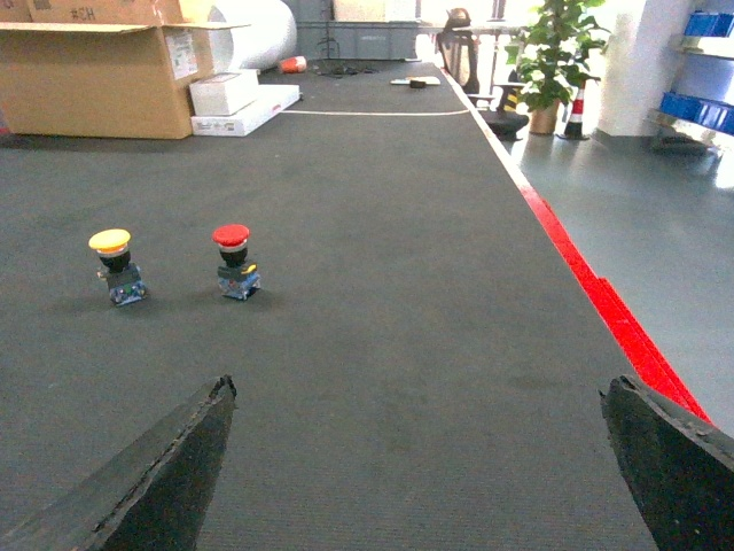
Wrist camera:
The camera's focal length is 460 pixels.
Operator: Measured from the camera, is pixel (280, 125) farther than pixel (284, 297)?
Robot: yes
Operator: In this picture, how far from the camera is pixel (357, 299)? Round it.
Robot: 21 inches
Operator: what is distance of pixel (382, 131) to the camera
Round it.
Robot: 48 inches
Operator: Is it the case that pixel (143, 207) lies farther from the camera than pixel (326, 502)?
Robot: yes
Operator: Give me the direct distance from pixel (85, 26) to pixel (284, 297). Round it.
Robot: 34 inches
